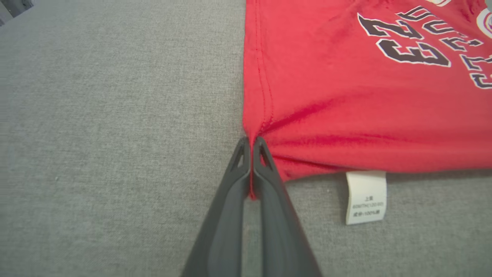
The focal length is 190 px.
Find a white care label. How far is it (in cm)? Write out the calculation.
Position in the image: (365, 196)
Endpoints: (366, 171), (366, 222)
Size in pixels = 222 − 171 = 51 px
Physical size ≈ 3.1 cm
Depth = focal length × physical size / size in pixels = 190 × 3.1 / 51 = 11.5 cm
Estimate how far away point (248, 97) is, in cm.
14.0
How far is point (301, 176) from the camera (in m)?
0.119
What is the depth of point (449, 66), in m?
0.177
